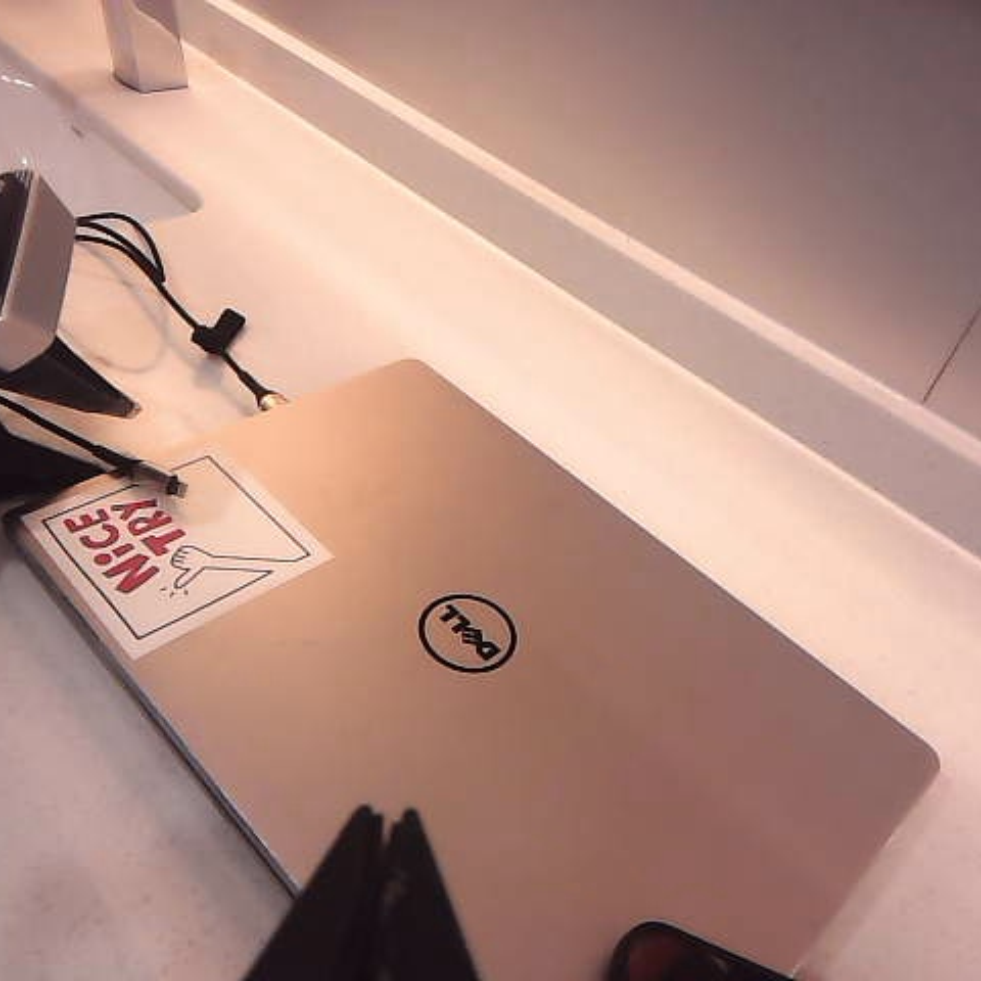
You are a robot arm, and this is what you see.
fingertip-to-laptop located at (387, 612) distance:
28.3cm
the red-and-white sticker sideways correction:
left by 12.4cm
